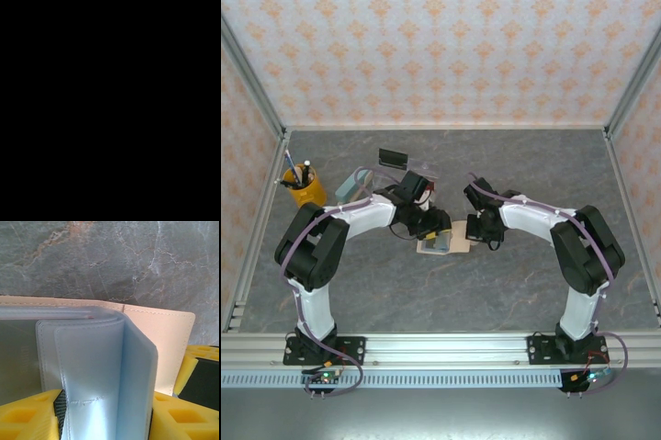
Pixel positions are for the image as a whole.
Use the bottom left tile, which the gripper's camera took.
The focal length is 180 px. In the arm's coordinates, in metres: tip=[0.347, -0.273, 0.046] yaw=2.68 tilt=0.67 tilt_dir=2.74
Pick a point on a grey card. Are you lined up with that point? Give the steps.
Grey card: at (10, 353)
Spot straight below the gripper: (95, 391)
Error right in the image: about -0.033 m
Error up in the image: about 0.028 m
Image right, in the arm's axes = (cos(yaw), sin(yaw)) = (cos(2.68), sin(2.68)) = (-0.895, 0.445)
Image up, in the arm's axes = (-sin(yaw), cos(yaw)) = (-0.445, -0.895)
Move = error right * image right + error up * image up = -0.033 * (-0.895, 0.445) + 0.028 * (-0.445, -0.895) = (0.017, -0.040) m
Goal = tip + move = (0.347, -0.273) + (0.017, -0.040) = (0.364, -0.313) m
Distance to move = sqrt(0.017^2 + (-0.040)^2) = 0.043 m
Lined up (within 0.02 m)? 0.043 >= 0.02, so no
